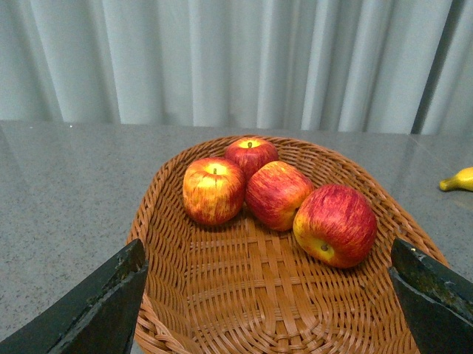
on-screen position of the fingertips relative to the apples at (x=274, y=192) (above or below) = Below.
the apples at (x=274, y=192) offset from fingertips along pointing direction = 16.7 centimeters.
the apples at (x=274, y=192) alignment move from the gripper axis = Right: 2.9 centimeters, down: 8.5 centimeters.
